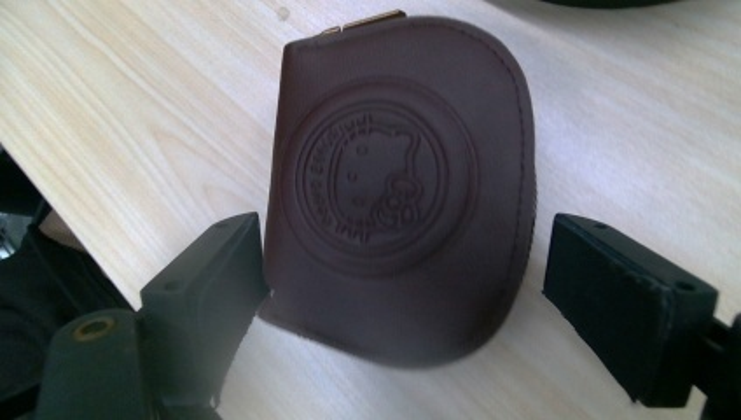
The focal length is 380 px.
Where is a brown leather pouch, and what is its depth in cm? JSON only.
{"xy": [402, 209], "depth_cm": 11.3}
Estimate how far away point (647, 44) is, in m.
0.117
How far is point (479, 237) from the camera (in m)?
0.107
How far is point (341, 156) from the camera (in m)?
0.120
